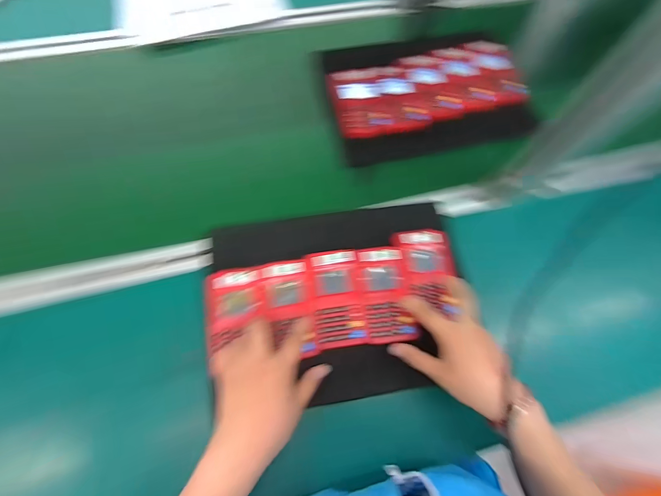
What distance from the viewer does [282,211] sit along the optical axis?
858 millimetres

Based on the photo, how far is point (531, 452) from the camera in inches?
12.11

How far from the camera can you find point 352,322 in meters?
0.40

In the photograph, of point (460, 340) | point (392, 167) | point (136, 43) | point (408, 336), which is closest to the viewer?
point (460, 340)

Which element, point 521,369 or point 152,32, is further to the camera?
point 521,369

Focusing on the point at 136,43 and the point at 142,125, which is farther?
the point at 142,125

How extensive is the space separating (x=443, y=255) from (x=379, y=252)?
86mm

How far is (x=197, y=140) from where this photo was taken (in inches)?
29.12

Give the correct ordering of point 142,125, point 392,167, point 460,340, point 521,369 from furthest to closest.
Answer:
1. point 521,369
2. point 392,167
3. point 142,125
4. point 460,340

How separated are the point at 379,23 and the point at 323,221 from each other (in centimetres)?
47.9

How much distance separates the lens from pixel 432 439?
17.10 inches

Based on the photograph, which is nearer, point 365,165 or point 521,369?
point 365,165

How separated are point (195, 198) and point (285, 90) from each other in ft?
1.08

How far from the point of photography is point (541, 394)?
951 mm

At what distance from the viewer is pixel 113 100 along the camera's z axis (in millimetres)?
626

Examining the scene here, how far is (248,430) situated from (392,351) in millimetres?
175

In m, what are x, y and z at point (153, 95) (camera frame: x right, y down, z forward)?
(-0.359, -0.309, 0.660)

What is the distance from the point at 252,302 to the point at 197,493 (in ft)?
0.61

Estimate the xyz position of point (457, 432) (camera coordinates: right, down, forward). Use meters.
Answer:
(0.166, 0.241, 0.425)

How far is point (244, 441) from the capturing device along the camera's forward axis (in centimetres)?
28.9

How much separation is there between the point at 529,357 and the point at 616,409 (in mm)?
220

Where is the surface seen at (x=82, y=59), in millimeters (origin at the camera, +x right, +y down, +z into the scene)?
(-442, -336, 580)

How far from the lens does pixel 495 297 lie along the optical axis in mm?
1030
